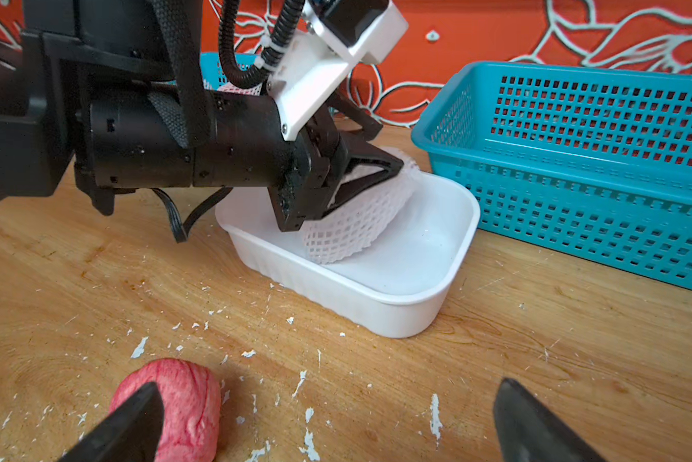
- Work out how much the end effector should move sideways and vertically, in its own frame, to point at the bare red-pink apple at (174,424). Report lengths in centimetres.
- The alignment correction needed for the bare red-pink apple at (174,424) in gripper coordinates is 9.3 cm to the left and 11.0 cm down.
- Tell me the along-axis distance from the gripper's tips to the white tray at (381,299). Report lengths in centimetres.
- 13.3 cm forward.
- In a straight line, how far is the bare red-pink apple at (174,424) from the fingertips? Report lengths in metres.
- Around 0.157 m to the bare red-pink apple at (174,424).
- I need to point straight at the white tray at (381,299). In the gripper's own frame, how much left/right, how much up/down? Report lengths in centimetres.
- The alignment correction needed for the white tray at (381,299) in gripper coordinates is 3.5 cm to the right and 8.3 cm down.
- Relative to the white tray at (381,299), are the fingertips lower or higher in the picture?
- The fingertips are lower in the picture.
